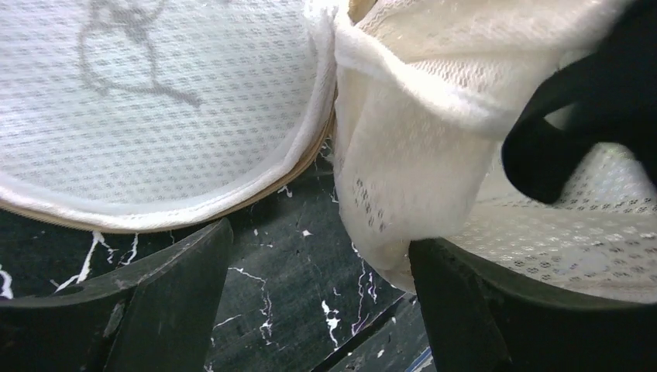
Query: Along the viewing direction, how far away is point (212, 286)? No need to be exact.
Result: Roughly 5in from the viewpoint.
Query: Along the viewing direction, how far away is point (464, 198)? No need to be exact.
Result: Roughly 5in from the viewpoint.
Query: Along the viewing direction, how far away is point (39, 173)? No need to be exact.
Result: Roughly 5in from the viewpoint.
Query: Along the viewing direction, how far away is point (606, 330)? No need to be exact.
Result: Roughly 2in from the viewpoint.
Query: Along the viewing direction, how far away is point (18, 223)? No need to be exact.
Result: Roughly 5in from the viewpoint.
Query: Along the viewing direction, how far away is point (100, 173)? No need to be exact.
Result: Roughly 6in from the viewpoint.
